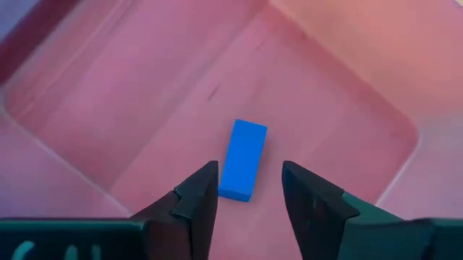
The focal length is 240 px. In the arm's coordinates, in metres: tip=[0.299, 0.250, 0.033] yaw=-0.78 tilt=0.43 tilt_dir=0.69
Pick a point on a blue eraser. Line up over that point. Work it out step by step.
Blue eraser: at (249, 132)
Where the gripper would land: (247, 167)
Error right in the picture: about 0.002 m
Error up in the picture: about 0.021 m
Picture right, in the arm's axes = (cos(yaw), sin(yaw)) = (cos(-0.78), sin(-0.78)) = (0.711, -0.703)
Picture up, in the arm's axes = (-sin(yaw), cos(yaw)) = (0.703, 0.711)
Move = error right * picture right + error up * picture up = 0.002 * (0.711, -0.703) + 0.021 * (0.703, 0.711) = (0.016, 0.014) m
Goal = tip + move = (0.299, 0.250) + (0.016, 0.014) = (0.315, 0.264) m
Distance to move = sqrt(0.016^2 + 0.014^2) = 0.021 m
Lined up before moving (within 0.02 m)? 0.021 >= 0.02, so no
